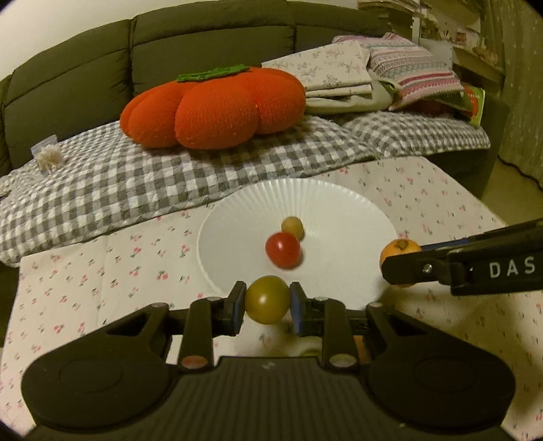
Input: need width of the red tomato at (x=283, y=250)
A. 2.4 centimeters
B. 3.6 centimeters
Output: B
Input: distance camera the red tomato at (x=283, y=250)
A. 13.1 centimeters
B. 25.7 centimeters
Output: B
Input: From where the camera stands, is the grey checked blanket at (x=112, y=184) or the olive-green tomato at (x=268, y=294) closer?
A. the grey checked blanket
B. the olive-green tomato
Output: B
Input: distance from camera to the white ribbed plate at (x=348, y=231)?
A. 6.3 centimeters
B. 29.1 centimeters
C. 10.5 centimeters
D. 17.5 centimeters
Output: B
